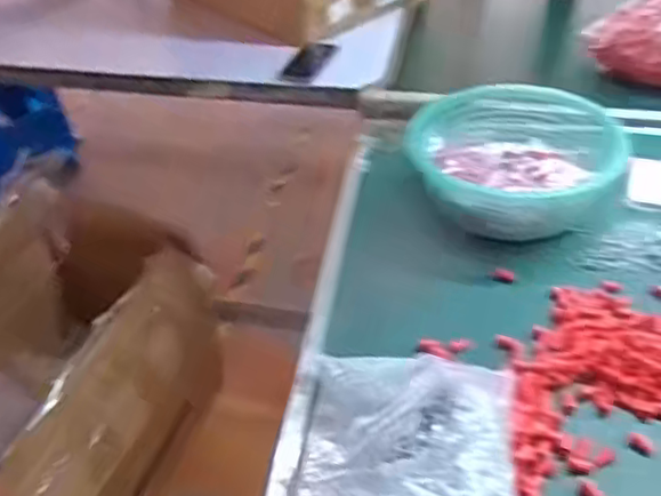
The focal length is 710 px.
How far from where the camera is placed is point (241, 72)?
2.083m

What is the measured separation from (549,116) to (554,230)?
0.631ft

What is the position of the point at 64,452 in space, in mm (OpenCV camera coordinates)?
(-419, 321, 1100)

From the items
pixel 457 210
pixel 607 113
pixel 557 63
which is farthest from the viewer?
pixel 557 63

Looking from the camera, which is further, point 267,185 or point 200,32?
point 267,185

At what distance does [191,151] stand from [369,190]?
1478mm

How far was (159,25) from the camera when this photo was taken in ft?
6.986

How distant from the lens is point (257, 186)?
7.473 ft

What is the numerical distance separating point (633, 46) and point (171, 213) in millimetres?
1570

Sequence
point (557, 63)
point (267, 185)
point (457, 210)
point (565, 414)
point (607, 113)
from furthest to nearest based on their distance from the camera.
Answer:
point (267, 185) → point (557, 63) → point (607, 113) → point (457, 210) → point (565, 414)

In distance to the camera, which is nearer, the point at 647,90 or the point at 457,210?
the point at 457,210

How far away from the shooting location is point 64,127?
2.442 meters

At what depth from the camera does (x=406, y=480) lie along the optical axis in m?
0.623

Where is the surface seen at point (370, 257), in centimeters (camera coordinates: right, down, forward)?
(5.2, 1.3, 94.3)

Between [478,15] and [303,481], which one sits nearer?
[303,481]

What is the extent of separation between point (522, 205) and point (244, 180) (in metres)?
1.490

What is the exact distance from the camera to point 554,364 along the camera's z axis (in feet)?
2.555

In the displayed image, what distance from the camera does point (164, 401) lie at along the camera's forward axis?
1.327 metres

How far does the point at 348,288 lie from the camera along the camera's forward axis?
0.909m

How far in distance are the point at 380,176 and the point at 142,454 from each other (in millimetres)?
677

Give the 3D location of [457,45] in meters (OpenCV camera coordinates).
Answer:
(0.365, -0.586, 2.082)

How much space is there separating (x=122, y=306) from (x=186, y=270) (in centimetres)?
21.6

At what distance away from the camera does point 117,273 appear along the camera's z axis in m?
1.622
